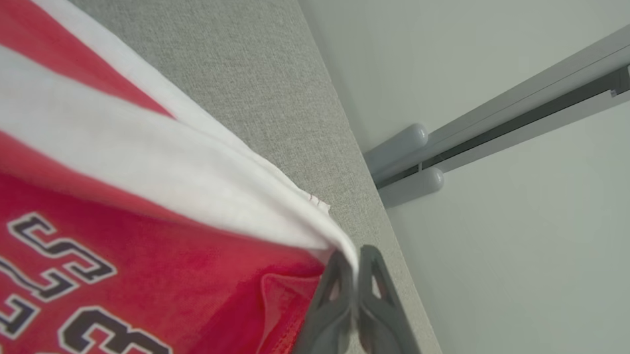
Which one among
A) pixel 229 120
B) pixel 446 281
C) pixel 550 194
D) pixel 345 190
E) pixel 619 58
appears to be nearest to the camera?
pixel 229 120

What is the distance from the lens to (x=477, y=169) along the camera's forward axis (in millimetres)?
467

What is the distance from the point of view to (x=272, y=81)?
0.221 metres

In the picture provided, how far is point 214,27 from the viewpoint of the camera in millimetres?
208

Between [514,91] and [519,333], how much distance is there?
356 millimetres

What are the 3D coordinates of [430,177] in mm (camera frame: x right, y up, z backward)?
(187, -1, -524)

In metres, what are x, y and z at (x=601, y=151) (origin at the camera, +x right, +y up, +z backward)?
(0.323, 0.032, -0.343)

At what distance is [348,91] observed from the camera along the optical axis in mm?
637

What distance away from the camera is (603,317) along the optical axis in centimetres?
35.5

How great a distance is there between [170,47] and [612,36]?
1.351 feet

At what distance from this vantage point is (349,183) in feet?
0.775

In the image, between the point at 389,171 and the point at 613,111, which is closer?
the point at 613,111

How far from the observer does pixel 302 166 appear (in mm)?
212

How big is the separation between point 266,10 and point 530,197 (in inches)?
15.11

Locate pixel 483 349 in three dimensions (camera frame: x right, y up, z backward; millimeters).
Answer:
(286, -293, -499)

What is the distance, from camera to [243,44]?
218 millimetres

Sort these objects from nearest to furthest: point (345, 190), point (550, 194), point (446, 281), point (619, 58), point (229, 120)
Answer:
point (229, 120) → point (345, 190) → point (619, 58) → point (550, 194) → point (446, 281)

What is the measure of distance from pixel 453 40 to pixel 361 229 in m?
0.360

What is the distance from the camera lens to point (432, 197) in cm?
53.5

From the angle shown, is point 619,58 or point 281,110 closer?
point 281,110

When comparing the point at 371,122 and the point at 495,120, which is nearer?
the point at 495,120

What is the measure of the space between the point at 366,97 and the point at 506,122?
0.828ft

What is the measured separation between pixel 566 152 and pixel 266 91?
36.7 centimetres
